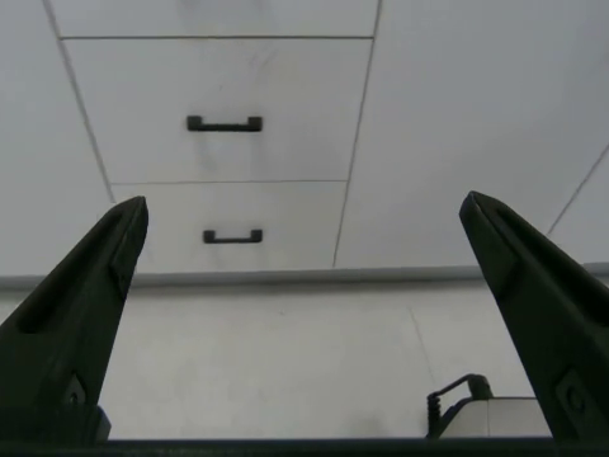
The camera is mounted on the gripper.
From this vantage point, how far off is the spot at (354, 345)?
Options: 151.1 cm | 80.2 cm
80.2 cm
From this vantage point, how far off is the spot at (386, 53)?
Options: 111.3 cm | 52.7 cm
52.7 cm
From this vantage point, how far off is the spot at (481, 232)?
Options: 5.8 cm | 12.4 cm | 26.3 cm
12.4 cm
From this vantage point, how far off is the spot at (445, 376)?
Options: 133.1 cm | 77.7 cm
77.7 cm
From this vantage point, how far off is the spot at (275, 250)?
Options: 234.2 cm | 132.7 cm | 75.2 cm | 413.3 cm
75.2 cm
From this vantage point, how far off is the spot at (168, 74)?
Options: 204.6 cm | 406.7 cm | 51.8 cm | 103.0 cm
51.8 cm
